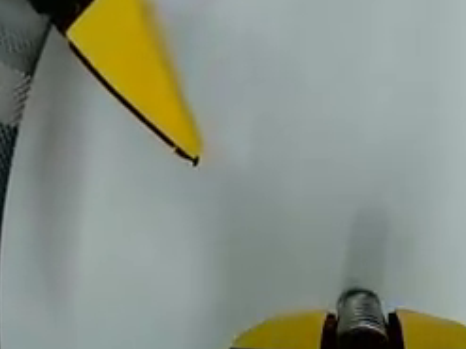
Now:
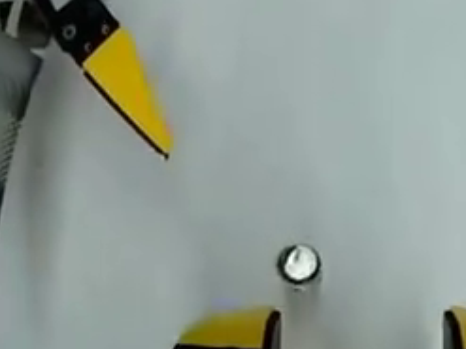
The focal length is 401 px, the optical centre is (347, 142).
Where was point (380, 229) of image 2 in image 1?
[439, 256]
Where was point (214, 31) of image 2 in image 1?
out of view
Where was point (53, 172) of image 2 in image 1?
[65, 146]
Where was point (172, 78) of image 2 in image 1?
[206, 41]
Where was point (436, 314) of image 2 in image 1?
out of view
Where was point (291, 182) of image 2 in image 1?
[341, 188]
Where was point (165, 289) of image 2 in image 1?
[184, 298]
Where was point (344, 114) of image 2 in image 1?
[414, 107]
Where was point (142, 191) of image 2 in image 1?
[163, 181]
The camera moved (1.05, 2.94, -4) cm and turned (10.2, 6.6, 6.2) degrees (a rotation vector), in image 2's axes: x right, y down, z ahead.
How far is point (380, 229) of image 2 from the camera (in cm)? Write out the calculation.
Same point in image 1: (439, 256)
Lens distortion: too large to triangulate
Depth by eye ≈ 19.2 cm
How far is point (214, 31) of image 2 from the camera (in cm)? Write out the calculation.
Same point in image 1: out of view, so can't triangulate
Depth by eye ≈ 23.2 cm
